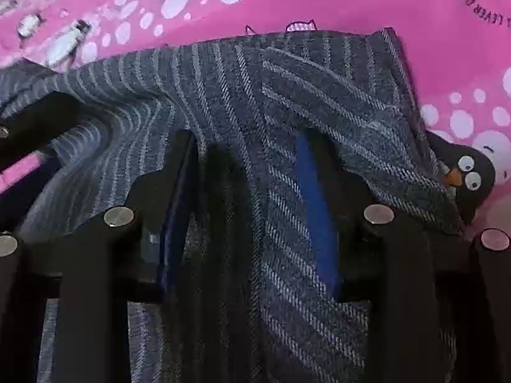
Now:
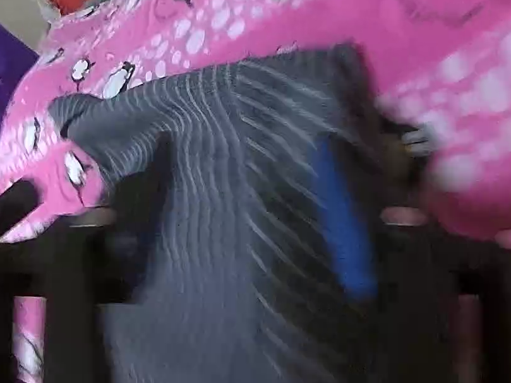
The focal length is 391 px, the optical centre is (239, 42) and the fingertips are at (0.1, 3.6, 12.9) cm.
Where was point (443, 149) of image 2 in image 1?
[502, 184]
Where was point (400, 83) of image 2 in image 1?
[448, 94]
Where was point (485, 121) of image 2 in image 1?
out of view
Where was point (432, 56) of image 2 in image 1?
[490, 64]
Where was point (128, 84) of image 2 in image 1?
[80, 47]
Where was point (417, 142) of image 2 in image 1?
[470, 171]
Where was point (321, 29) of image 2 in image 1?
[349, 8]
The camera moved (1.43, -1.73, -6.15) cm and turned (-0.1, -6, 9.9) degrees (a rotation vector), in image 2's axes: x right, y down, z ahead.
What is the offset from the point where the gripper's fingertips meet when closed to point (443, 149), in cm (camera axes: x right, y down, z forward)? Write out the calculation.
Match in image 1: (502, 184)
Lens distortion: too large to triangulate
Depth by eye ≈ 15.4 cm
Right of the camera ≈ 9.2 cm
Down from the camera ≈ 4.8 cm
From the fingertips = (right, down, depth) − fingertips = (9.2, 4.8, 15.4) − (0.1, 3.6, 12.9) = (9.1, 1.2, 2.5) cm
Between the fingers? no
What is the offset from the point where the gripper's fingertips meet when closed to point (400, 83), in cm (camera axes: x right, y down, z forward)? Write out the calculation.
Match in image 1: (448, 94)
Lens distortion: too large to triangulate
Depth by eye ≈ 18.3 cm
Right of the camera ≈ 8.0 cm
Down from the camera ≈ 2.0 cm
From the fingertips = (right, down, depth) − fingertips = (8.0, 2.0, 18.3) − (0.1, 3.6, 12.9) = (7.9, -1.6, 5.4) cm
Between the fingers? no
